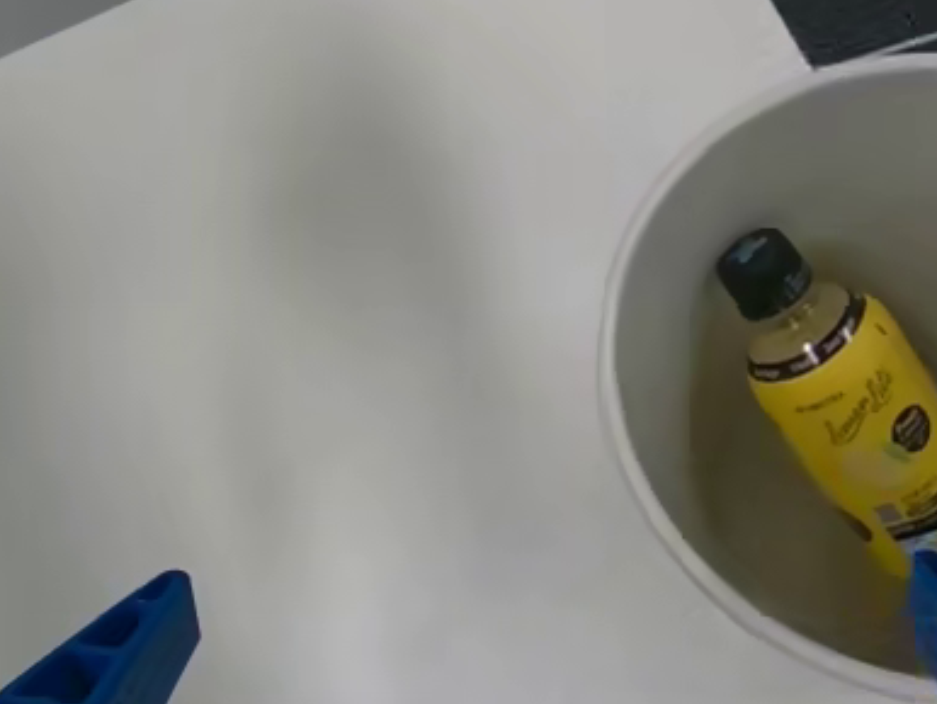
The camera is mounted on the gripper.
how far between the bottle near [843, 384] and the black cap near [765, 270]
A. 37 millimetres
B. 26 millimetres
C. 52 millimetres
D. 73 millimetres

C

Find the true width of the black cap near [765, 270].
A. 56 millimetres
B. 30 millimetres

B

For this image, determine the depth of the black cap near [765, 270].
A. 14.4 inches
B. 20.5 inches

A

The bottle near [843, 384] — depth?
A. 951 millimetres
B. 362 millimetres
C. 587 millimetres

B

